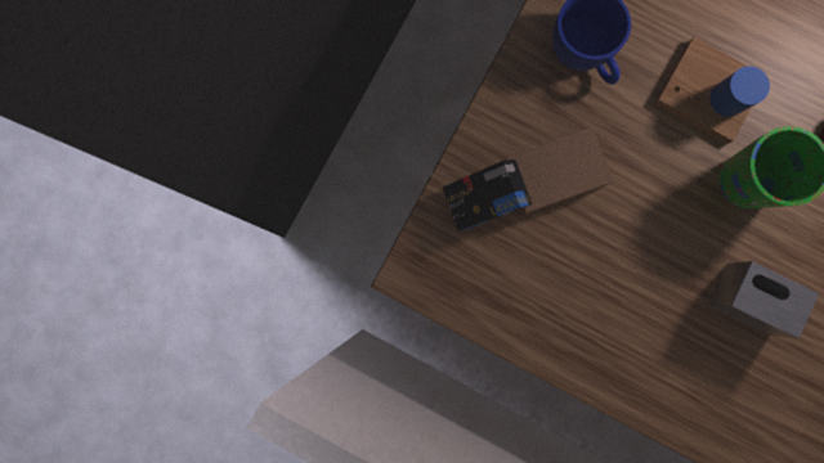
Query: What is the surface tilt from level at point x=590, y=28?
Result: 0 deg
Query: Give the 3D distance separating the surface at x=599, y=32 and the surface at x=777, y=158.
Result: 0.26 meters
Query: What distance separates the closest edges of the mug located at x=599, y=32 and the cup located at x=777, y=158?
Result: 0.16 meters
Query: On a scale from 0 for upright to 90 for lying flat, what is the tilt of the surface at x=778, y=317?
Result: 90 deg
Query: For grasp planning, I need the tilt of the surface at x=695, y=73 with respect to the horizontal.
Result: 0 deg
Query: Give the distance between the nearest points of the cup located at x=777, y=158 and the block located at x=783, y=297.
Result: 0.06 meters
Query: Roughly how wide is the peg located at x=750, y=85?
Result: 0.04 meters
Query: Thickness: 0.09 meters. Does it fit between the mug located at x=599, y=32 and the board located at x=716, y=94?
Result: no
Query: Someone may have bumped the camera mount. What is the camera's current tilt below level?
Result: 85 deg
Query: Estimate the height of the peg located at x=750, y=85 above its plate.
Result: 0.06 meters
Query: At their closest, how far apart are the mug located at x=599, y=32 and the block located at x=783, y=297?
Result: 0.25 meters
